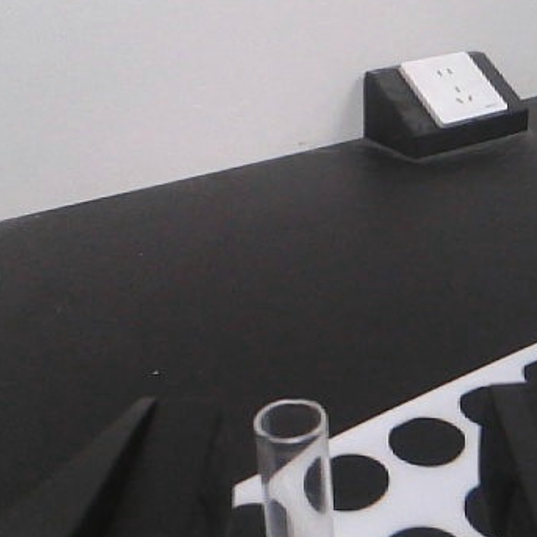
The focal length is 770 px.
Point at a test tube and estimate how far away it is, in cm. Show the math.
Location: (290, 428)
Edges: (266, 531), (333, 525)
Size in the image = sqrt((333 - 266)^2 + (531 - 525)^2) = 67 px
Actual size ≈ 1.5 cm
Depth = focal length * actual size / size in the image = 770 * 1.5 / 67 = 17.2 cm
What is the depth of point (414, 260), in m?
0.55
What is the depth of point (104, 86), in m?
0.63
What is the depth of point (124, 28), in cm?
62.6
